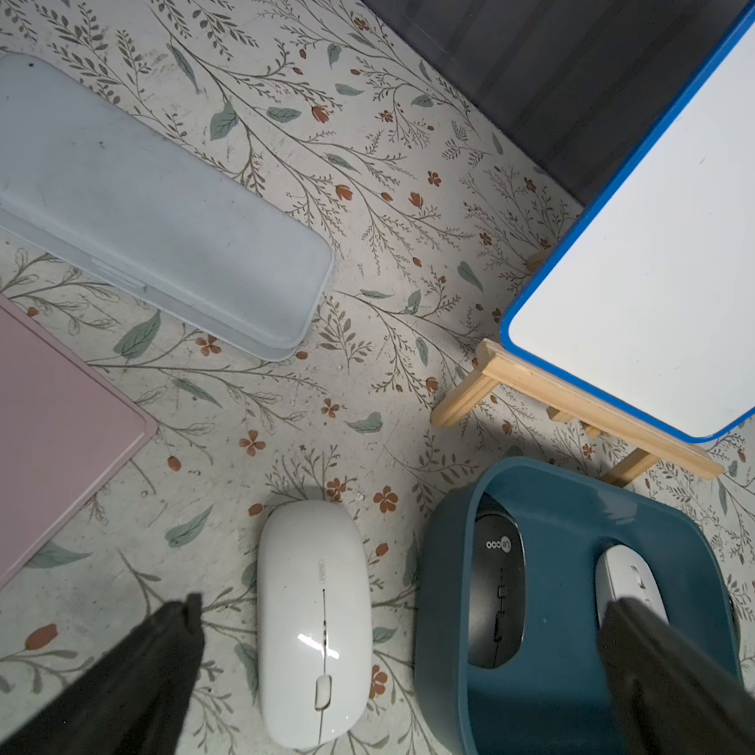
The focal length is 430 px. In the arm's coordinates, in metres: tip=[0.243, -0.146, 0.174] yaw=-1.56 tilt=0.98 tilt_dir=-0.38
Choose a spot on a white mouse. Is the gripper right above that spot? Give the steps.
White mouse: at (314, 583)
Going straight down, the gripper lands at: (242, 596)
Error right in the image ≈ 0.028 m
Error up in the image ≈ 0.006 m
Image right, in the arm's axes = (cos(yaw), sin(yaw)) = (cos(-1.56), sin(-1.56)) = (0.011, -1.000)
Image up, in the arm's axes = (-sin(yaw), cos(yaw)) = (1.000, 0.011)
Move = error right · image right + error up · image up = 0.028 · (0.011, -1.000) + 0.006 · (1.000, 0.011) = (0.006, -0.028) m
Goal = tip + move = (0.243, -0.146) + (0.006, -0.028) = (0.249, -0.174) m
Length of the move = √(0.006² + (-0.028)²) = 0.029 m
Lined up (within 0.02 m)? 0.029 ≥ 0.02, so no
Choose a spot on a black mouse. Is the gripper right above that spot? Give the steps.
Black mouse: at (499, 573)
Going straight down, the gripper lands at: (242, 596)
Error right in the image ≈ 0.149 m
Error up in the image ≈ 0.010 m
Image right, in the arm's axes = (cos(yaw), sin(yaw)) = (cos(-1.56), sin(-1.56)) = (0.011, -1.000)
Image up, in the arm's axes = (-sin(yaw), cos(yaw)) = (1.000, 0.011)
Move = error right · image right + error up · image up = 0.149 · (0.011, -1.000) + 0.010 · (1.000, 0.011) = (0.012, -0.149) m
Goal = tip + move = (0.243, -0.146) + (0.012, -0.149) = (0.255, -0.295) m
Length of the move = √(0.012² + (-0.149)²) = 0.149 m
Lined up (within 0.02 m)? 0.149 ≥ 0.02, so no
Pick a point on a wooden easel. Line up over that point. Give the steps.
Wooden easel: at (499, 368)
Going straight down, the gripper lands at: (242, 596)
Error right in the image ≈ 0.114 m
Error up in the image ≈ 0.116 m
Image right, in the arm's axes = (cos(yaw), sin(yaw)) = (cos(-1.56), sin(-1.56)) = (0.011, -1.000)
Image up, in the arm's axes = (-sin(yaw), cos(yaw)) = (1.000, 0.011)
Move = error right · image right + error up · image up = 0.114 · (0.011, -1.000) + 0.116 · (1.000, 0.011) = (0.117, -0.113) m
Goal = tip + move = (0.243, -0.146) + (0.117, -0.113) = (0.360, -0.259) m
Length of the move = √(0.117² + (-0.113)²) = 0.163 m
Lined up before moving (within 0.02 m)? 0.163 ≥ 0.02, so no
